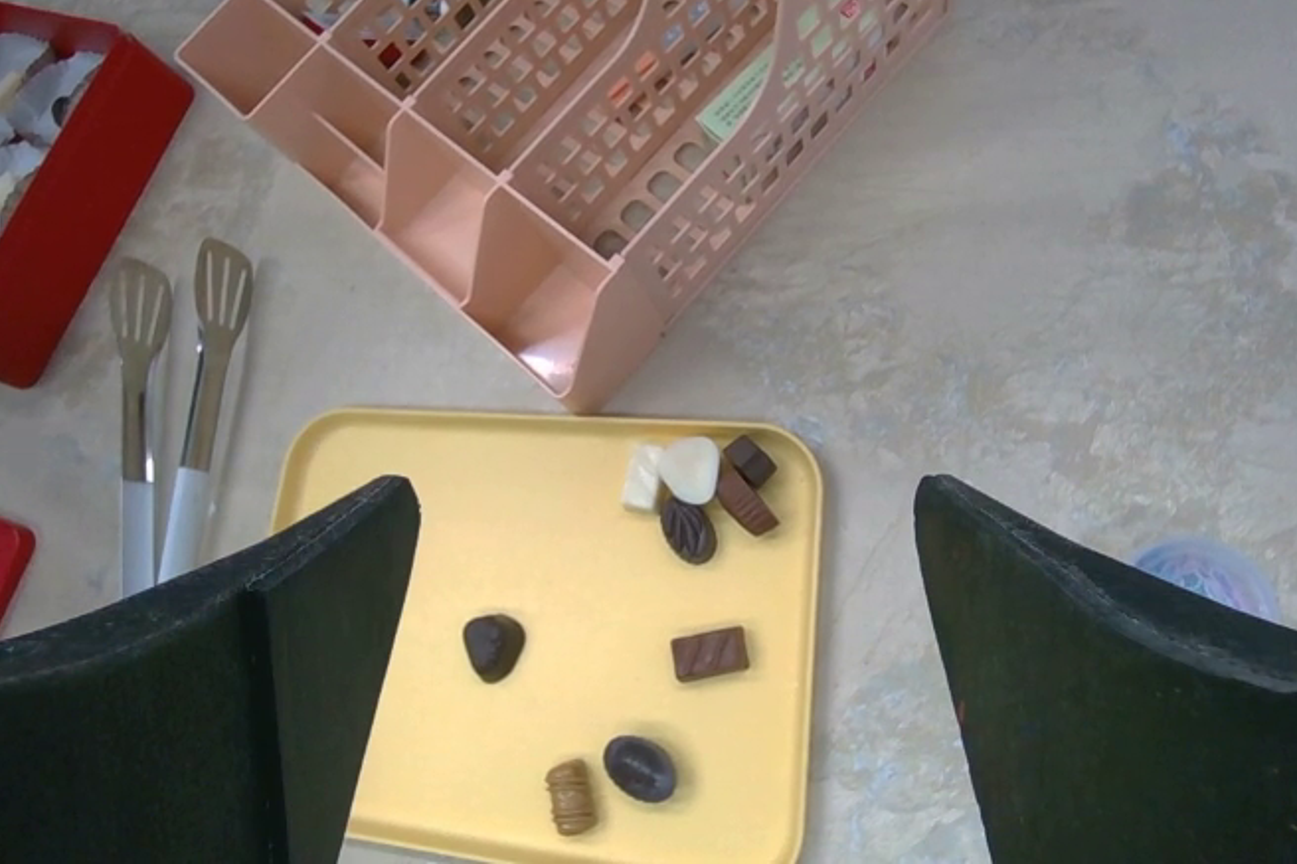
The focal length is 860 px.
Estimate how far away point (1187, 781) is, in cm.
7.1
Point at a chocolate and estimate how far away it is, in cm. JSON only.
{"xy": [710, 655], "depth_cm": 40.5}
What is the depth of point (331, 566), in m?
0.111
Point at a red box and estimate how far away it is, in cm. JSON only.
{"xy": [24, 299], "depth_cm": 54.9}
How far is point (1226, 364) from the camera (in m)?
0.406
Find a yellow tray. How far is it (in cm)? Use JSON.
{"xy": [536, 552], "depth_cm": 45.5}
